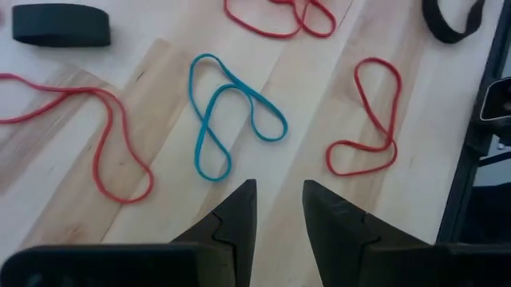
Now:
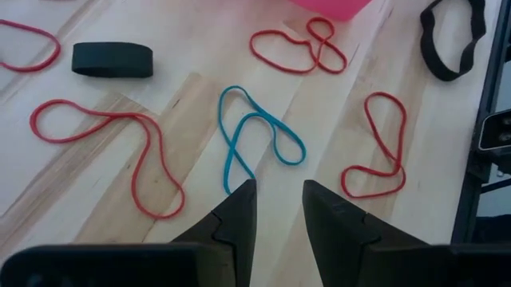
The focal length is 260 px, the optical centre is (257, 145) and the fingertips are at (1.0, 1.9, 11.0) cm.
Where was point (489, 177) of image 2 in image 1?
[489, 150]
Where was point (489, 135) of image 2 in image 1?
[492, 104]
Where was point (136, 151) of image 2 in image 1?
[97, 130]
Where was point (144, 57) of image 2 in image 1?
[99, 22]
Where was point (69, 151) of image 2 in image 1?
[20, 132]
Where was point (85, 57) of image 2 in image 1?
[29, 23]
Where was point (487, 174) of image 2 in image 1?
[487, 146]
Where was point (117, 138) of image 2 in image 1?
[75, 117]
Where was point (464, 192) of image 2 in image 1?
[460, 167]
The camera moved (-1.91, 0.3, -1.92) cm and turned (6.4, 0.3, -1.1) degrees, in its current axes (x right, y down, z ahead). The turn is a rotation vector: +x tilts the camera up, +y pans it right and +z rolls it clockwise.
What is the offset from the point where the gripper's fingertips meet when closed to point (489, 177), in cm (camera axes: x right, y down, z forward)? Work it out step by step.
In image 1: (489, 150)
Lens distortion: small
Corrected for the turn = (489, 150) rotated by (-6.4, -0.3, 1.1) degrees = (488, 184)
Parallax in y = 184 − 177 = 7 px, too small to triangulate
Depth by eye ≈ 25.2 cm
Right of the camera ≈ 22.9 cm
Down from the camera ≈ 3.1 cm
Offset = (right, down, depth) − fingertips = (22.9, 3.1, 25.2) − (1.0, 1.9, 11.0) = (21.9, 1.2, 14.2) cm
Between the fingers? no
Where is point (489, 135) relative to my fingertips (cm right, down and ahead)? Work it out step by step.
In image 1: (492, 104)
Lens distortion: small
Corrected for the turn = (492, 104) rotated by (-6.4, -0.3, 1.1) degrees = (488, 138)
Parallax in y = 138 − 135 = 3 px, too small to triangulate
Depth by eye ≈ 24.9 cm
Right of the camera ≈ 22.5 cm
Down from the camera ≈ -1.1 cm
Offset = (right, down, depth) − fingertips = (22.5, -1.1, 24.9) − (1.0, 1.9, 11.0) = (21.5, -3.0, 13.9) cm
Between the fingers? no
